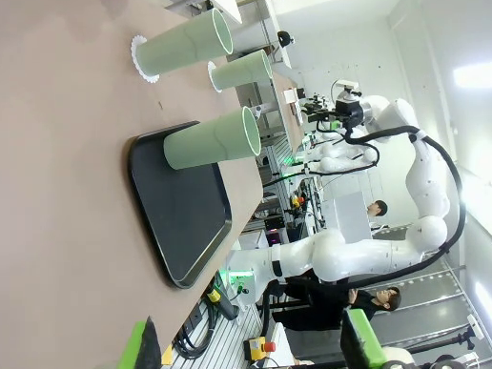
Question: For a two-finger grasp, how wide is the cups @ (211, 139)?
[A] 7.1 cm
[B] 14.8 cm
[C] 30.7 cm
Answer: A

